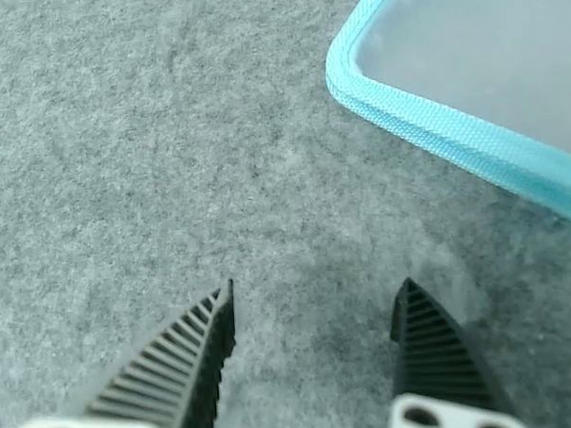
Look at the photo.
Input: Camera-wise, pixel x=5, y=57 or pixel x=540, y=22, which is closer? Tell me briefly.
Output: Pretty sure it's pixel x=540, y=22.
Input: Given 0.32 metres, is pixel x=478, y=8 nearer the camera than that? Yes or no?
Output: yes
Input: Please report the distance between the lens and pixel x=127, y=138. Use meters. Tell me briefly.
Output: 0.215 metres.
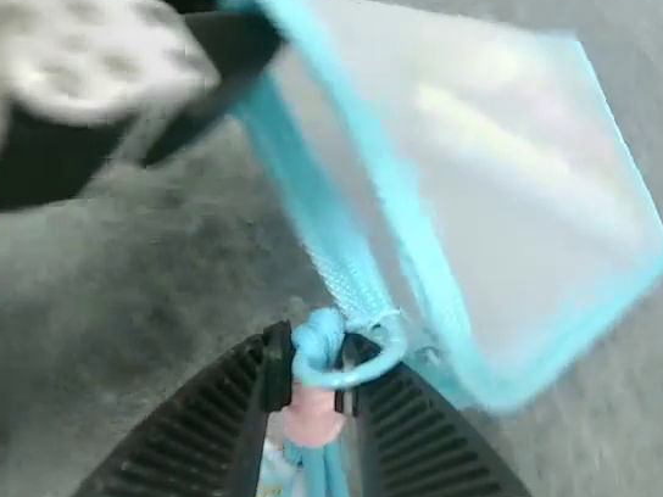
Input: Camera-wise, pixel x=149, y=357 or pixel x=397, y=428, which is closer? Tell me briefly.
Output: Pretty sure it's pixel x=397, y=428.
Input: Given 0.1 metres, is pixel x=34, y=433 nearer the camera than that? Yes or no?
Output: no
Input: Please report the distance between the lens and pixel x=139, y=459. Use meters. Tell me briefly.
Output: 0.086 metres.
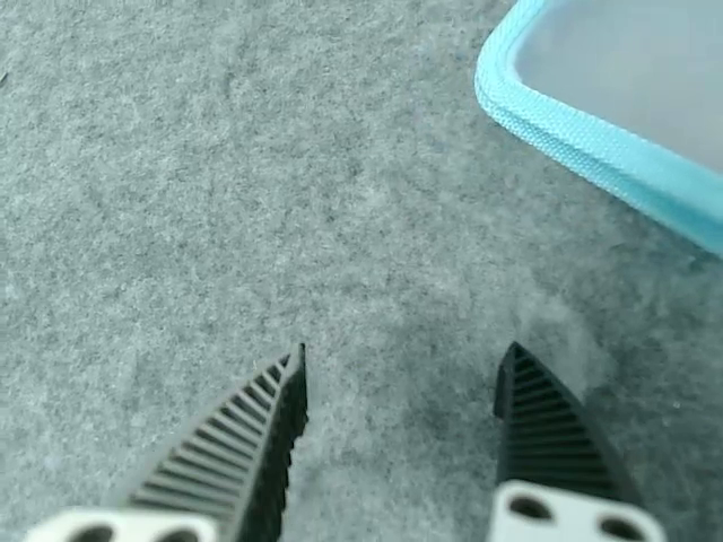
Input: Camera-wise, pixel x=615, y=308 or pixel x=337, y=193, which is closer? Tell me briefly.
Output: Pretty sure it's pixel x=615, y=308.
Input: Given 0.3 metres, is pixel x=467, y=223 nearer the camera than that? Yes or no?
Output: yes
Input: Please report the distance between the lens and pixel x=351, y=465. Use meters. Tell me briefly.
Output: 0.157 metres.
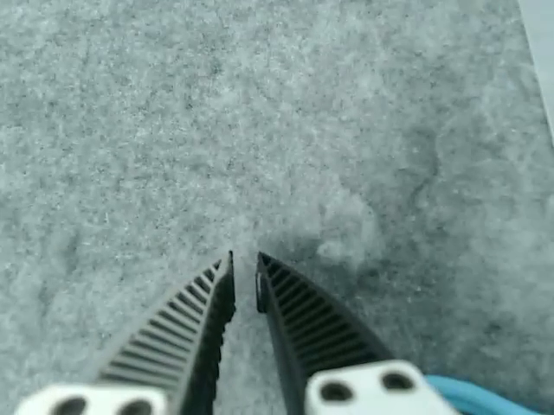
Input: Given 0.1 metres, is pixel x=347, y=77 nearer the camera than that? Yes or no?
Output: no
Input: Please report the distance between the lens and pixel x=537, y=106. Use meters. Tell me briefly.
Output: 0.158 metres.
